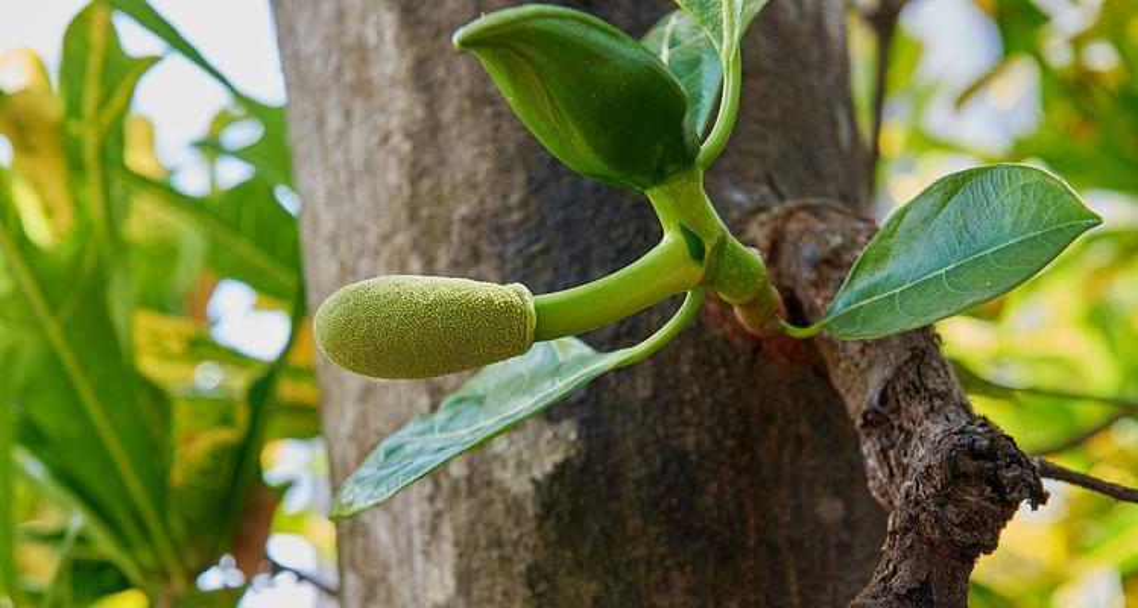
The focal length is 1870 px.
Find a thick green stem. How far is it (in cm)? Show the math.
Location: (667, 269)
Edge pixels: (537, 315), (743, 245)
Apparent size = √((743 − 537)² + (315 − 245)²) = 218 px
True size ≈ 5.4 cm
Depth = focal length × true size / apparent size = 1870 × 5.4 / 218 = 46.3 cm
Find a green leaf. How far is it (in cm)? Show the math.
Location: (493, 411)
Edge pixels: (335, 499), (702, 295)
Apparent size = √((702 − 335)² + (499 − 295)²) = 420 px
True size ≈ 11.7 cm
Depth = focal length × true size / apparent size = 1870 × 11.7 / 420 = 52.1 cm
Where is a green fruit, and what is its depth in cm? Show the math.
Location: (424, 326)
Edge pixels: (315, 330), (535, 319)
Apparent size = √((535 − 315)² + (330 − 319)²) = 220 px
True size ≈ 4.9 cm
Depth = focal length × true size / apparent size = 1870 × 4.9 / 220 = 41.6 cm
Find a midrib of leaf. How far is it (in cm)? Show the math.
Location: (950, 268)
Edge pixels: (819, 323), (1093, 219)
Apparent size = √((1093 − 819)² + (323 − 219)²) = 293 px
True size ≈ 7.3 cm
Depth = focal length × true size / apparent size = 1870 × 7.3 / 293 = 46.6 cm
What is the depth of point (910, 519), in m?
0.453
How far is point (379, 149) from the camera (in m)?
0.648
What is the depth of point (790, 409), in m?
0.587
